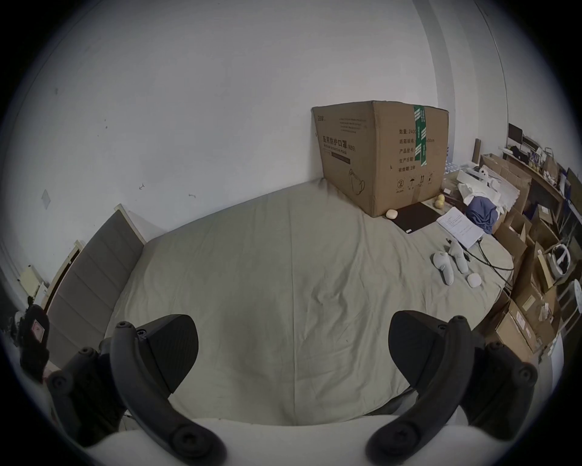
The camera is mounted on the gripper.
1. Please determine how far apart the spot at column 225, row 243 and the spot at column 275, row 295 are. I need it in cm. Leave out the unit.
42.2
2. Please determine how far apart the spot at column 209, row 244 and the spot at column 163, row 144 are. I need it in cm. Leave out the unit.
72.3
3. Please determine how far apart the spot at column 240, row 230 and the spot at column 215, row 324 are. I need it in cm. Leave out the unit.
50.5
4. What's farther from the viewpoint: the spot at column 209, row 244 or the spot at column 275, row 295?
spot at column 209, row 244
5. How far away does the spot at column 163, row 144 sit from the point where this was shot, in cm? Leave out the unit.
80.0
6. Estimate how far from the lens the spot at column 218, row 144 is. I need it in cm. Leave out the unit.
92.0
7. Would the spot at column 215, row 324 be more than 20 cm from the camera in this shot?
Yes
